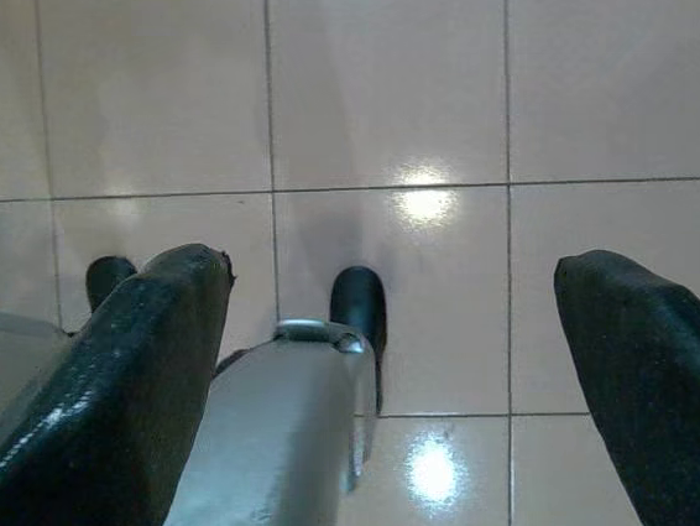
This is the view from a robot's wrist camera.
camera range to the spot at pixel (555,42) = 59.1 centimeters
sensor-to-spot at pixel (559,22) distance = 58.7 centimeters
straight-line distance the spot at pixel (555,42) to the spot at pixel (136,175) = 54.8 centimeters
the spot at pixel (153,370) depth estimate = 6.8 centimeters
